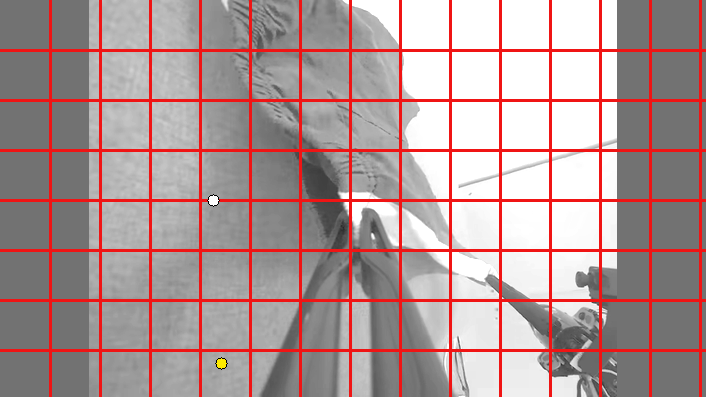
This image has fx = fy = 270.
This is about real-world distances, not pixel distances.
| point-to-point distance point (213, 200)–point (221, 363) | 8.8 centimetres |
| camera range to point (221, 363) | 13.4 centimetres |
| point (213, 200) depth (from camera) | 15.0 centimetres |
